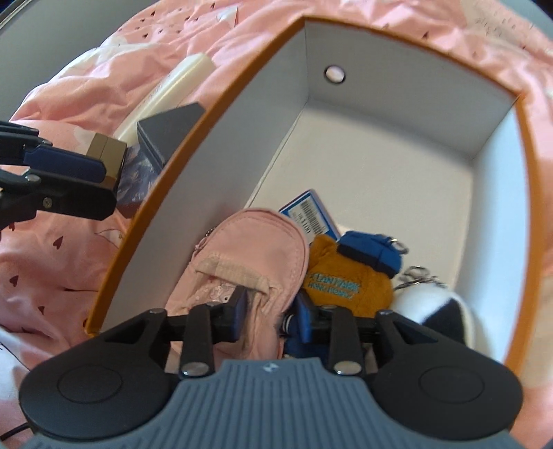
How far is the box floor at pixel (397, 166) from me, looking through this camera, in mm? 239 mm
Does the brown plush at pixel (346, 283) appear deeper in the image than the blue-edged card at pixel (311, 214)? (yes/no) no
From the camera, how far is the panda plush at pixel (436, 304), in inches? 4.9 in
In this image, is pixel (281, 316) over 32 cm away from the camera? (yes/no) no
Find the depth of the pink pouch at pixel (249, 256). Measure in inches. 5.9 in
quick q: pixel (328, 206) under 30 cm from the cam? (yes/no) yes
